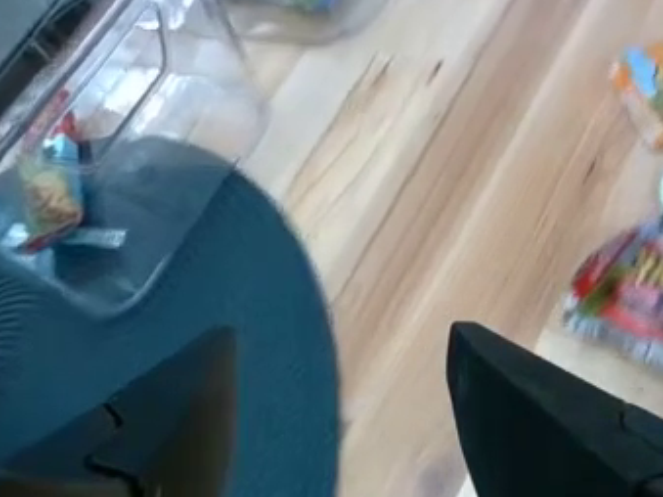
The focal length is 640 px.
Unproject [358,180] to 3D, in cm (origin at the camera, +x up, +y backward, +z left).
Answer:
(3.0, -28.3, -1.2)

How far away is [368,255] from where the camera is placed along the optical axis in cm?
26.1

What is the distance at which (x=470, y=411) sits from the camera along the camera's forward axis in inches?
3.79

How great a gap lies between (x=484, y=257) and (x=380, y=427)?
73 millimetres

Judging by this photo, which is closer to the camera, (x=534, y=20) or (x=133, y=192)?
(x=534, y=20)

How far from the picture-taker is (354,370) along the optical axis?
0.238 m

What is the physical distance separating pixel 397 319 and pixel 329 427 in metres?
0.047

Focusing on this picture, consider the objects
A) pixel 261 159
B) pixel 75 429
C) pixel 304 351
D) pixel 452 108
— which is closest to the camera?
pixel 75 429

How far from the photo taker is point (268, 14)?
0.368 meters

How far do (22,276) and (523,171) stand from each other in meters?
0.264

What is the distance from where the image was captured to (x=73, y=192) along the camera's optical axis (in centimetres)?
34.0

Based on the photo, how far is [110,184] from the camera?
13.69 inches

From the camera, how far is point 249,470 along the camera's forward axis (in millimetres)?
231

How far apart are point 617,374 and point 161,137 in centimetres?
26.0

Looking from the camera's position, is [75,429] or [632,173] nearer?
[75,429]

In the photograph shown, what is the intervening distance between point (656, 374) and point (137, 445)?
0.590 feet

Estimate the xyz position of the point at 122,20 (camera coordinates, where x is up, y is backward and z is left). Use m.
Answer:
(0.086, -0.233, 0.079)

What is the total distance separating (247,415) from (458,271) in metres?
0.098

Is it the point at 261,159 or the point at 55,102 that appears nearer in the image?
the point at 55,102

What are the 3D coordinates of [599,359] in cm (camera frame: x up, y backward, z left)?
(-3.5, -20.7, -8.5)

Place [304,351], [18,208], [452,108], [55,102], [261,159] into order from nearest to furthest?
[55,102]
[304,351]
[452,108]
[261,159]
[18,208]

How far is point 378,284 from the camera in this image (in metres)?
0.252

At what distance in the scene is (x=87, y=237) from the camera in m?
0.332
